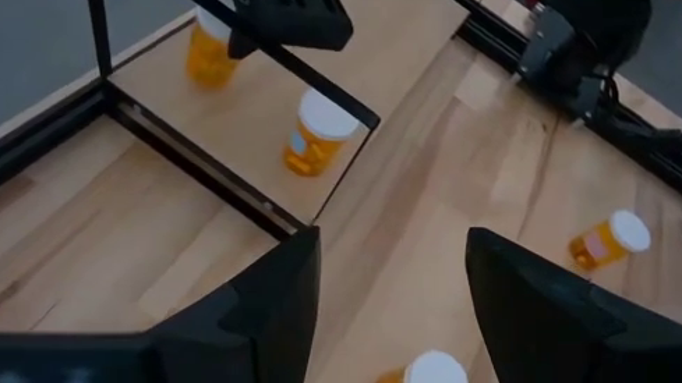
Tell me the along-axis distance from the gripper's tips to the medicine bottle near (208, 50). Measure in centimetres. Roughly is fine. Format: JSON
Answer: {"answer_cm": 26}
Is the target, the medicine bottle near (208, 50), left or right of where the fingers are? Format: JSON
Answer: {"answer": "left"}
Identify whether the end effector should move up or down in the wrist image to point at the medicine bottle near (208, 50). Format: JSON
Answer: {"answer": "up"}
